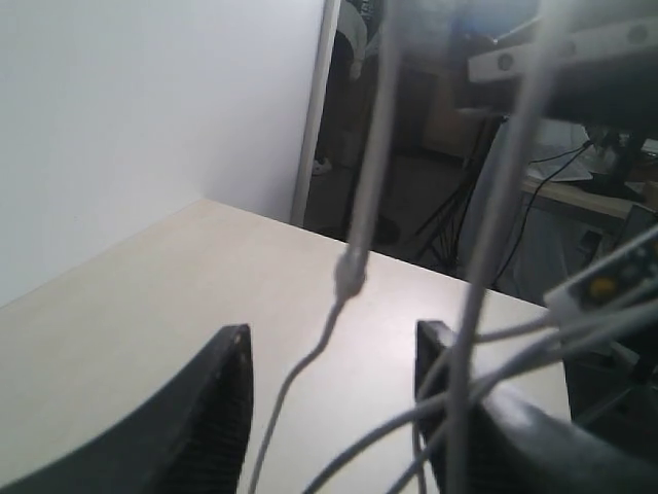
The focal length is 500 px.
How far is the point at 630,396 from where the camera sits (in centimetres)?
170.1

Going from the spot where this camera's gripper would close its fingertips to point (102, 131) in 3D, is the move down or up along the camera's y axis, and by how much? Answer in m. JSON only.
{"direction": "up", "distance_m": 0.161}

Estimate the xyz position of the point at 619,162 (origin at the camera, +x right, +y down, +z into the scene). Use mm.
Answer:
(962, -204, 1683)

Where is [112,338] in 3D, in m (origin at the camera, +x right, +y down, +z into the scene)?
(-0.266, 0.141, 0.632)

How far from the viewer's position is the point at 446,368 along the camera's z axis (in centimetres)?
9.4

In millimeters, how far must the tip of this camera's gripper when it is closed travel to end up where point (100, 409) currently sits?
503

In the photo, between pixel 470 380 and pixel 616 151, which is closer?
pixel 470 380

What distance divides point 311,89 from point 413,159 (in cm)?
231.9

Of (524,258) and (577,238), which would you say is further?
(524,258)

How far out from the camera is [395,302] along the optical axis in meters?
0.824

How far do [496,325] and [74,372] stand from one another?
60.1cm

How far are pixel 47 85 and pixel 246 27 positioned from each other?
0.483 m

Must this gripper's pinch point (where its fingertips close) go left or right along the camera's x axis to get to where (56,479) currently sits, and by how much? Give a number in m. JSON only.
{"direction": "left", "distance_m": 0.034}

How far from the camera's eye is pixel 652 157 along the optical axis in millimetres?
1707

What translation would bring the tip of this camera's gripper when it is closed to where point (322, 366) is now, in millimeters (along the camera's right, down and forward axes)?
(-8, 151, 530)

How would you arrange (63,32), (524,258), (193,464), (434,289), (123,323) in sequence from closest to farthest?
(193,464)
(63,32)
(123,323)
(434,289)
(524,258)

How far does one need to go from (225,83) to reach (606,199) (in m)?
1.326

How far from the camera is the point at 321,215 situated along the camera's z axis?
2.933m

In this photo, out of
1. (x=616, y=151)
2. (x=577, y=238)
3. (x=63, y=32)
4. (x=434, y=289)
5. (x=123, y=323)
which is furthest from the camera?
(x=577, y=238)

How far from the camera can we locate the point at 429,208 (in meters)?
3.449

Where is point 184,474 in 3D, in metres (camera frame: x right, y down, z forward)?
(-0.019, 0.034, 0.069)

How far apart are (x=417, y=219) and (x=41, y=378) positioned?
2876 mm

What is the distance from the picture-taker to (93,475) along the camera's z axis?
0.204ft

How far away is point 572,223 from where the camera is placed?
6.741 feet

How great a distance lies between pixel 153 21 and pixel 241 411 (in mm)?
755

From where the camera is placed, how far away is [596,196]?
5.552ft

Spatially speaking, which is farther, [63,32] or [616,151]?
[616,151]
